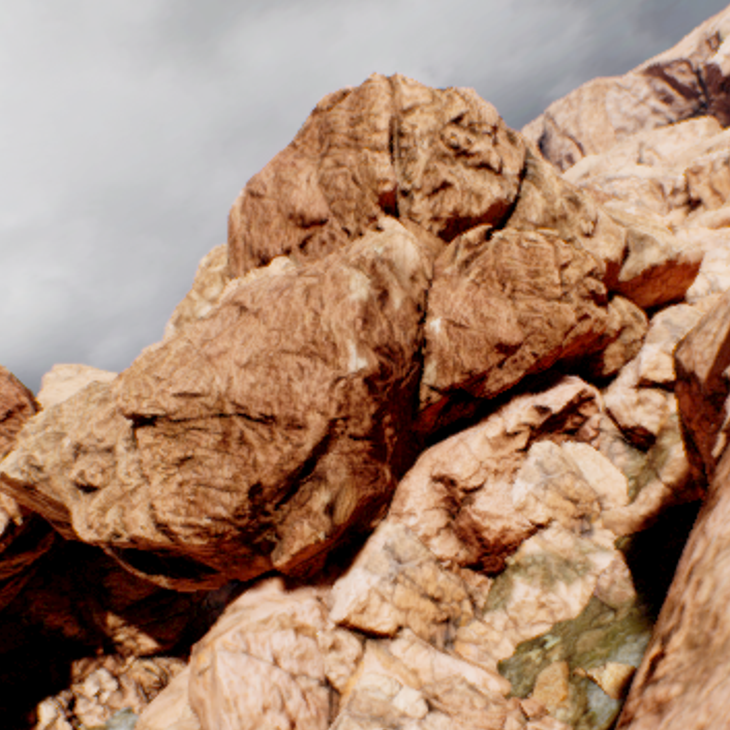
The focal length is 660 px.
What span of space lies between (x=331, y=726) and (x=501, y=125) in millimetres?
41216

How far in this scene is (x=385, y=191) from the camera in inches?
1748

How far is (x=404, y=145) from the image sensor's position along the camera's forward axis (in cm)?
4662

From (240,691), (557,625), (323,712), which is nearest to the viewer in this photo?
(240,691)

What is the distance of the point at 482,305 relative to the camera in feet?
138

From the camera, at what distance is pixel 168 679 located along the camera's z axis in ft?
215

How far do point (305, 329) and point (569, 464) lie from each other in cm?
1989

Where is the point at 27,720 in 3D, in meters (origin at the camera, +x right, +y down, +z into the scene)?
(-30.06, 31.99, 58.10)

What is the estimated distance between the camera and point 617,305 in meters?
47.6

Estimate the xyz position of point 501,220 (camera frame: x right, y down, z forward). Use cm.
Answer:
(969, -990, 4703)

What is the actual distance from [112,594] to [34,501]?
1896cm

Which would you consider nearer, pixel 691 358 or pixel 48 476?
pixel 691 358

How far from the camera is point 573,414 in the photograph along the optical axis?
45292 millimetres

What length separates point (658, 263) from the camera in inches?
1830

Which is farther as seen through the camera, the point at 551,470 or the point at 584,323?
the point at 584,323

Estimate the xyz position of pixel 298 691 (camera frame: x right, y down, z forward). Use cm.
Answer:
(-343, 1727, 3348)

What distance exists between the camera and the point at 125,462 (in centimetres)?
3757

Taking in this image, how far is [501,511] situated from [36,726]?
157 ft

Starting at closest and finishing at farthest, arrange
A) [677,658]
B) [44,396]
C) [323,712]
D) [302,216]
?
[677,658]
[323,712]
[302,216]
[44,396]

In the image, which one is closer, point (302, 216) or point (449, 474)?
point (449, 474)

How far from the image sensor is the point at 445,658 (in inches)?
1388

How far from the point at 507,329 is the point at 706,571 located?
33.8 m

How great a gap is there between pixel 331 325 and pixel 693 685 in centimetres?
3017
